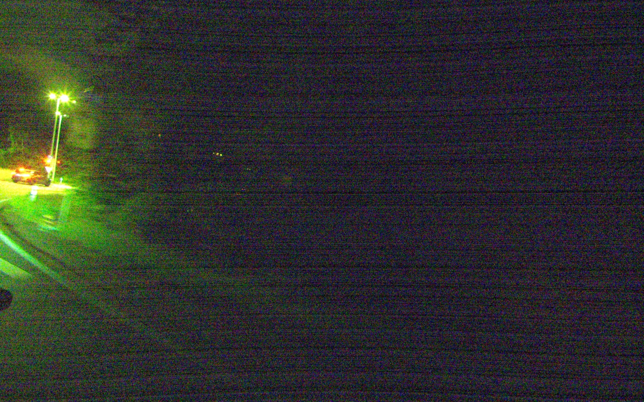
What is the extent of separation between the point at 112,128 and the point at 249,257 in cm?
922

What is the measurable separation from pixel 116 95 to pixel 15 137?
76086 millimetres

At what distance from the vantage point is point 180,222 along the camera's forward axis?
8865 mm

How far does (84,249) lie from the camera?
7.34m

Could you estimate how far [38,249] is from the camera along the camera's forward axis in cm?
680

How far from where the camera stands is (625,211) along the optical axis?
14.8 ft

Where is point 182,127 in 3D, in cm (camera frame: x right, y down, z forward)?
(-398, -223, 933)

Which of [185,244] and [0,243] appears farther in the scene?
[185,244]

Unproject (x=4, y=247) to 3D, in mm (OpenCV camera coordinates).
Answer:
(-6146, 692, 6368)

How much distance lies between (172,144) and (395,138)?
740 centimetres

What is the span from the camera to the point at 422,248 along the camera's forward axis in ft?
19.6

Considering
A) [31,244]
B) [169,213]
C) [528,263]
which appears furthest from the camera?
[169,213]

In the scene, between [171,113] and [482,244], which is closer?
[482,244]

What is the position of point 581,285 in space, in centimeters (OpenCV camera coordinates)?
(350, 99, 450)

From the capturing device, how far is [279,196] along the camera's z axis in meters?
5.64

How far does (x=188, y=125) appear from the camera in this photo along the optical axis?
946 centimetres

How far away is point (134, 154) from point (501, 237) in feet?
36.0

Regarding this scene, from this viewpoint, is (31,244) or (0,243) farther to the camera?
(31,244)

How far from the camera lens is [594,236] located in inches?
176

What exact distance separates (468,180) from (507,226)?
150cm

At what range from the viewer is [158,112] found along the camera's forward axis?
453 inches

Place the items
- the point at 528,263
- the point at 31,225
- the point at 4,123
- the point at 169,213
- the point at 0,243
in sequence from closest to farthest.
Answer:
1. the point at 528,263
2. the point at 0,243
3. the point at 169,213
4. the point at 31,225
5. the point at 4,123

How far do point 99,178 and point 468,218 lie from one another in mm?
11401
